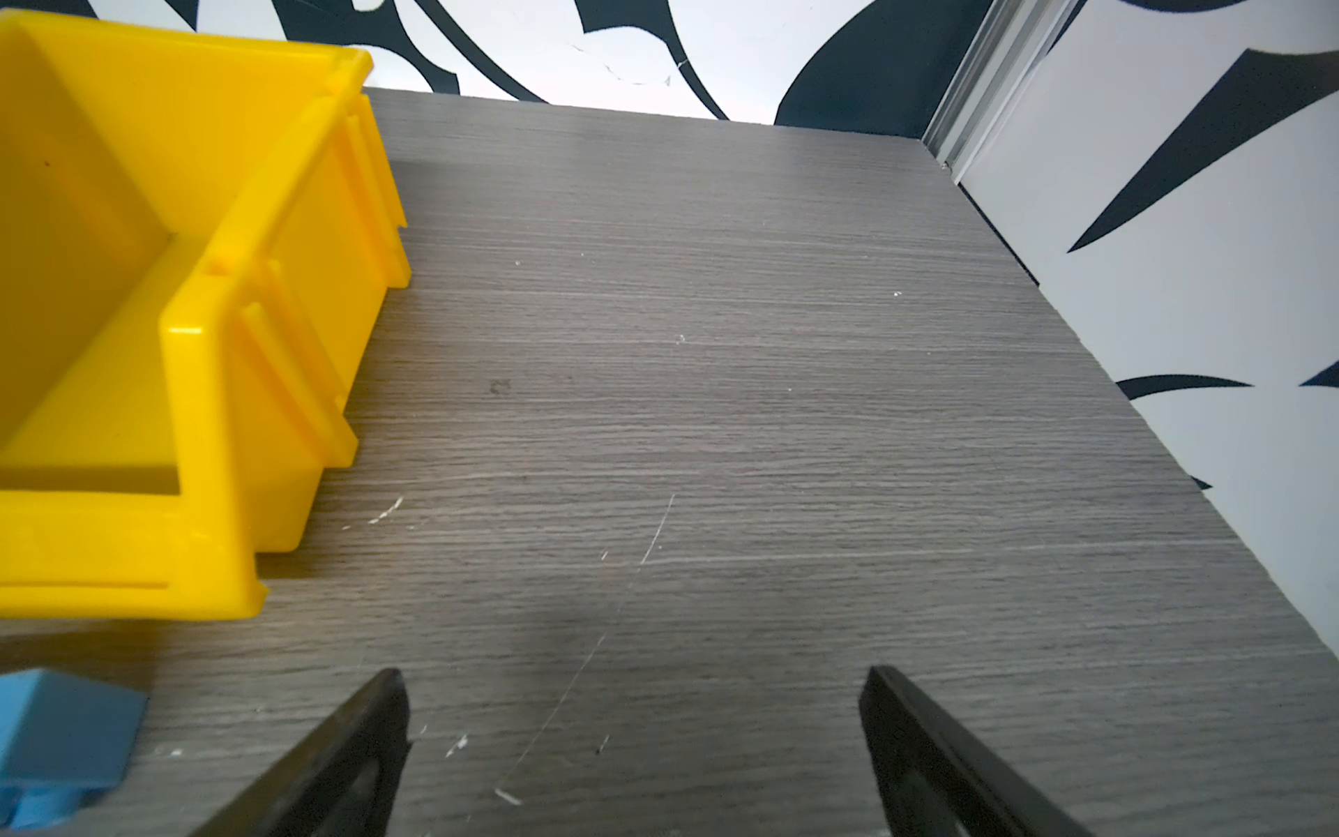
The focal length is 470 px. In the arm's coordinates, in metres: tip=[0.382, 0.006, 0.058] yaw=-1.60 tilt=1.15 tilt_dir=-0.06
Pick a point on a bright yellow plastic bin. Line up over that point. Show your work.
Bright yellow plastic bin: at (234, 274)
Going straight down, the gripper lands at: (639, 729)
Offset right in the picture ≈ -0.097 m
Offset up in the picture ≈ 0.069 m
Picture right, in the arm's axes = (cos(yaw), sin(yaw)) = (cos(-1.60), sin(-1.60)) = (-0.029, -1.000)
Picture up, in the arm's axes = (-sin(yaw), cos(yaw)) = (1.000, -0.029)
Move = offset right × picture right + offset up × picture up = -0.097 × (-0.029, -1.000) + 0.069 × (1.000, -0.029) = (0.072, 0.095) m
New position = tip + move = (0.382, 0.006) + (0.072, 0.095) = (0.454, 0.101) m
Distance to move = √(0.072² + 0.095²) = 0.119 m
Lined up to begin with (within 0.02 m)? 0.119 ≥ 0.02, so no
